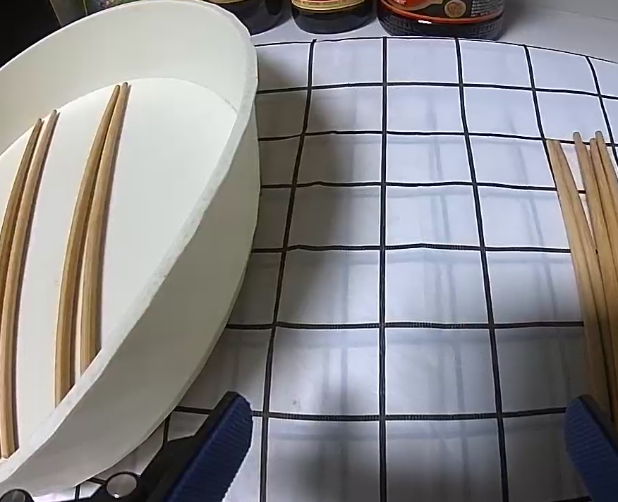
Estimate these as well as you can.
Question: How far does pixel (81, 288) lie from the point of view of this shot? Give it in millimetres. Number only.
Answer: 189

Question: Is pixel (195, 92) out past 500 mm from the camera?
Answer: no

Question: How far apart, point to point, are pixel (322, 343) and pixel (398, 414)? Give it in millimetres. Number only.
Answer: 44

